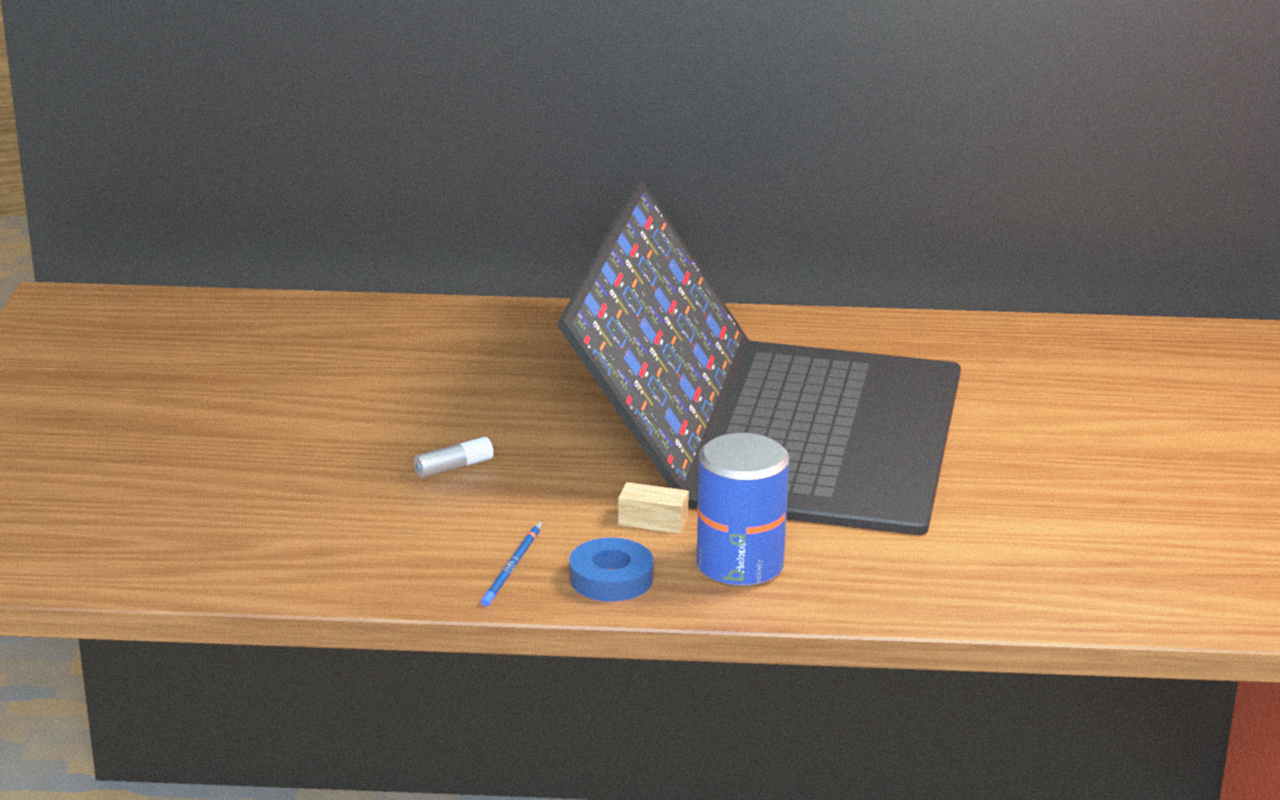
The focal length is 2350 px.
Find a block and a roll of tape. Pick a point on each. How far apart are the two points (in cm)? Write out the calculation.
Block: at (653, 508), depth ≈ 202.6 cm
Roll of tape: at (606, 581), depth ≈ 192.6 cm
Gap across the image ≈ 6.8 cm
Depth gap = 202.6 − 192.6 = 10.0 cm
Distance = √(gap across the image² + depth gap²) = √(6.8² + 10.0²) = 12.1 cm
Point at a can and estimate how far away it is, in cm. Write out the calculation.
Location: (742, 509)
Edges: (738, 586), (745, 433)
Span in pixels = √((745 − 738)² + (586 − 433)²) = 153 px
Physical span ≈ 12.7 cm
Distance from the camera = focal length × physical span ÷ span in pixels = 2350 × 12.7 ÷ 153 = 195.1 cm
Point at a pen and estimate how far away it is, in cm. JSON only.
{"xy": [511, 564], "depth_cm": 197.0}
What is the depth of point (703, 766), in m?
2.813
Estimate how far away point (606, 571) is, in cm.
194.0
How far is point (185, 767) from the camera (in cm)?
285.2
